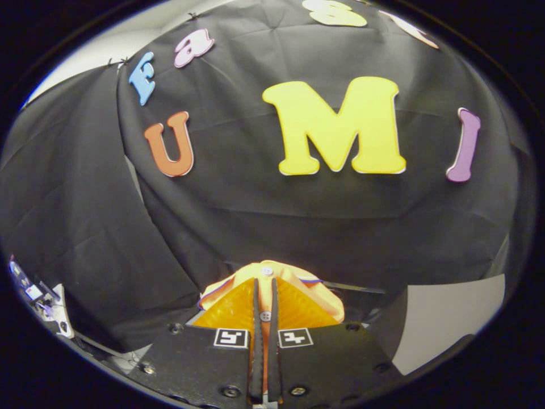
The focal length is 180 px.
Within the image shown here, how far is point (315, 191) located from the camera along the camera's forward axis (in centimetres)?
53.4

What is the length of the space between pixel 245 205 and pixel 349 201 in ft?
1.164

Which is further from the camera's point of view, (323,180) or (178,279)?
(178,279)

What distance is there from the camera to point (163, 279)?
3.120 ft

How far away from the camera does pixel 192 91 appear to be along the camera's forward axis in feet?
1.410

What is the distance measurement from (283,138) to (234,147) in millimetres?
157

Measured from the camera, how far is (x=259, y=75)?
1.187 feet

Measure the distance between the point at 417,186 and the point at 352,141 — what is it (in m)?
0.260

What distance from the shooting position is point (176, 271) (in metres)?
1.007

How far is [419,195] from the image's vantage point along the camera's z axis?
423 mm

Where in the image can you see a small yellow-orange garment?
(331,305)

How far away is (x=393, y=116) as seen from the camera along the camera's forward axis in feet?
1.084

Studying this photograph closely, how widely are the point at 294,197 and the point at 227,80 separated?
46.3 cm

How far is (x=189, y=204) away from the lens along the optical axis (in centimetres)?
75.3

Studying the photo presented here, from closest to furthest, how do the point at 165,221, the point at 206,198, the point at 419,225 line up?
the point at 419,225 → the point at 206,198 → the point at 165,221

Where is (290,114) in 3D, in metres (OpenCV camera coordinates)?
(0.048, -0.263, 0.412)

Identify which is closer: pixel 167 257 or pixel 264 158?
pixel 264 158

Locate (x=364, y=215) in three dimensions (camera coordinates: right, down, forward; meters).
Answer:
(0.291, 0.037, 0.525)
